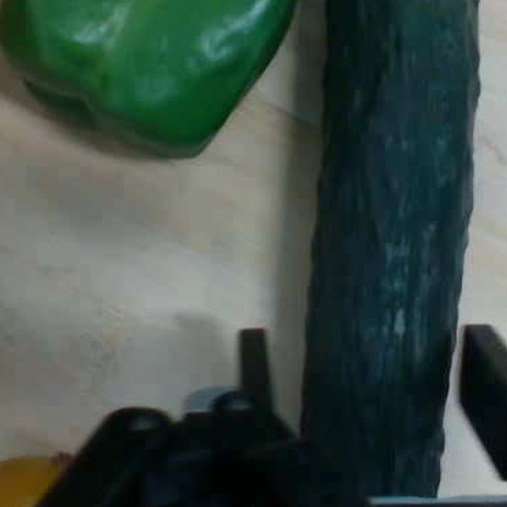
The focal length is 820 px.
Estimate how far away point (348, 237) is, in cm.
20.1
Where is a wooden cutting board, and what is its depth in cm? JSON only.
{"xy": [2, 288], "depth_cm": 22.6}
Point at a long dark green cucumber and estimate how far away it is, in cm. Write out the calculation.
Pixel: (389, 222)
Endpoints: (318, 215), (468, 225)
Size in the image = √((468 - 318)² + (225 - 215)²) = 150 px
Physical size ≈ 3.7 cm
Distance = focal length · physical size / size in the image = 820 · 3.7 / 150 = 20.2 cm
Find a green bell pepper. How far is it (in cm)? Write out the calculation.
Pixel: (145, 30)
Endpoints: (4, 53), (275, 53)
Size in the image = 275 - 4 = 271 px
Physical size ≈ 6.4 cm
Distance = focal length · physical size / size in the image = 820 · 6.4 / 271 = 19.4 cm
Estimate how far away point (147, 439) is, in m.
0.135
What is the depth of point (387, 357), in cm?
19.5
